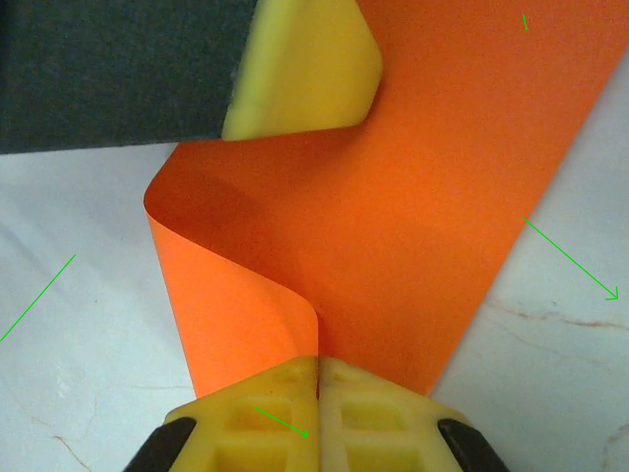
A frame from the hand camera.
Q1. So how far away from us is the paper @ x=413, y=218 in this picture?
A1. about 8.9 cm

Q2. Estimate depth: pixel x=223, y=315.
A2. about 11.7 cm

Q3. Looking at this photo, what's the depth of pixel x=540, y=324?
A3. about 7.7 cm

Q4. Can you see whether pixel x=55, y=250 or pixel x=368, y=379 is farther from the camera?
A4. pixel x=55, y=250

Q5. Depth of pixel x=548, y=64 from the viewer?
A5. about 7.5 cm

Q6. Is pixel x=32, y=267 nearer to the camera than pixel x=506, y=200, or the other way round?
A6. pixel x=506, y=200

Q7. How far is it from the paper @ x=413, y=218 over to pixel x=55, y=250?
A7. about 16.1 cm

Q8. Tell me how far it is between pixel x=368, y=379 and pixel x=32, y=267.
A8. about 17.7 cm

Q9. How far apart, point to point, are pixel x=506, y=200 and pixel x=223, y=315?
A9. about 8.3 cm

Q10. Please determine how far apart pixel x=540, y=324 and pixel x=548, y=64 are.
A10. about 5.1 cm

